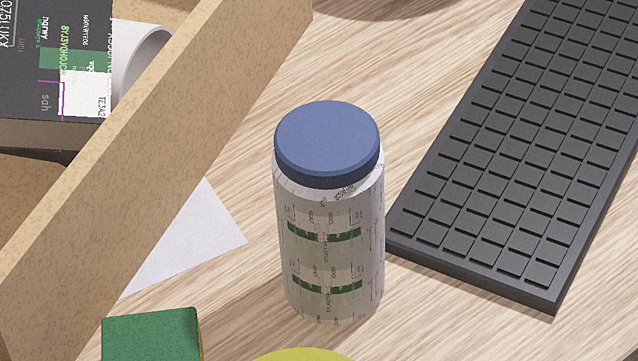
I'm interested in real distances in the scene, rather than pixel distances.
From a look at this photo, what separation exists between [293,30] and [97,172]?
275mm

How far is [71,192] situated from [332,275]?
6.40 inches

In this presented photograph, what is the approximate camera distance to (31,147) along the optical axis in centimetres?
79.9

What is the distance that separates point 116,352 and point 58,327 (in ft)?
0.132

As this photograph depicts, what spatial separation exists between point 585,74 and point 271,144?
237 millimetres

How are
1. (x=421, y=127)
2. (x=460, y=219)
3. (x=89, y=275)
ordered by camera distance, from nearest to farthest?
1. (x=89, y=275)
2. (x=460, y=219)
3. (x=421, y=127)

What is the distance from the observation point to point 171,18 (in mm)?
995

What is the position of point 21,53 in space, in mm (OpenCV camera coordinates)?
(-193, -83, 803)

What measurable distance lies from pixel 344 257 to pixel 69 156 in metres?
0.226

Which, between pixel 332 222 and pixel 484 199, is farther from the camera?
pixel 484 199

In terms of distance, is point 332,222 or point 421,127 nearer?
point 332,222

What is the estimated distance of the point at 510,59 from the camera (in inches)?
36.64

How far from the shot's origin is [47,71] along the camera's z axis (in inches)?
31.42

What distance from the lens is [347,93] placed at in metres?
0.933

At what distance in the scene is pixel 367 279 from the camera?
761 millimetres

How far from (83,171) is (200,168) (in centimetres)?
15.7

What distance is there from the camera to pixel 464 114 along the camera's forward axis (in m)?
0.889

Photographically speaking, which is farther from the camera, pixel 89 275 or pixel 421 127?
pixel 421 127

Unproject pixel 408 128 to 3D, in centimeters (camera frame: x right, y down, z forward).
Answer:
(6.6, -3.8, 90.6)

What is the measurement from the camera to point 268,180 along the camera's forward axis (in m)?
0.877

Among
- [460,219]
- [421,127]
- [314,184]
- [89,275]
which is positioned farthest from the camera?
[421,127]

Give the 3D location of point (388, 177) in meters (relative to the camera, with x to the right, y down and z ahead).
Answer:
(0.049, -0.002, 0.875)

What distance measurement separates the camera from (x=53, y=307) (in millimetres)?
733
